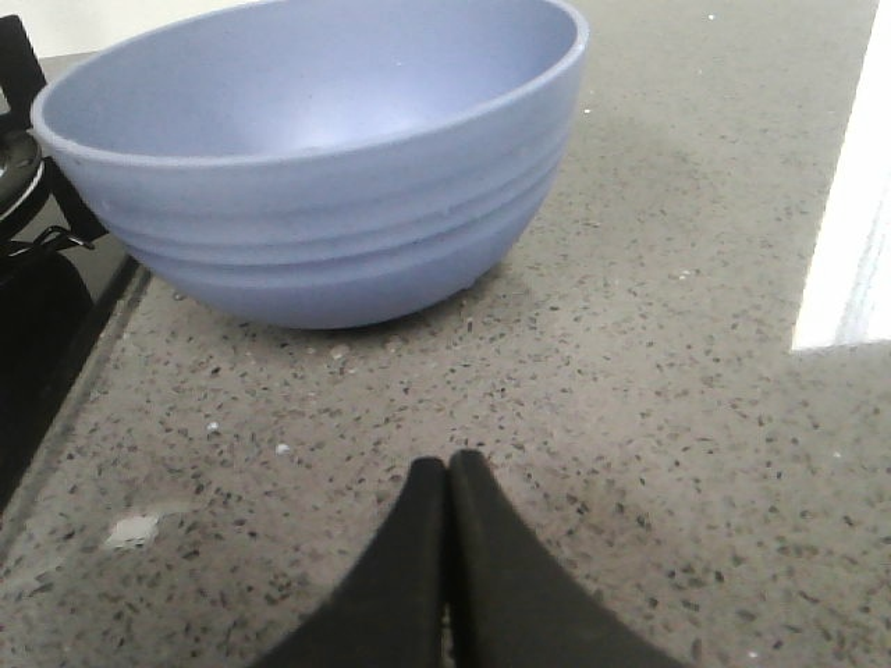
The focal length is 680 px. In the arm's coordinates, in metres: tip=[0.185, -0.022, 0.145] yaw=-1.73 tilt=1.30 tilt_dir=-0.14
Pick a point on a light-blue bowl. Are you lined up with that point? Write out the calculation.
Light-blue bowl: at (327, 155)
Spot straight below the gripper: (473, 608)
Gap right in the picture ~ -0.018 m
Gap up in the picture ~ 0.051 m
Picture right, in the arm's axes = (cos(yaw), sin(yaw)) = (cos(-1.73), sin(-1.73)) = (-0.159, -0.987)
Picture up, in the arm's axes = (-sin(yaw), cos(yaw)) = (0.987, -0.159)
Move = gap right * picture right + gap up * picture up = -0.018 * (-0.159, -0.987) + 0.051 * (0.987, -0.159) = (0.053, 0.010) m
Target = tip + move = (0.185, -0.022) + (0.053, 0.010) = (0.238, -0.012) m
Distance to move = sqrt(0.053**2 + 0.010**2) = 0.054 m
Lined up (within 0.02 m)? 0.054 >= 0.02, so no
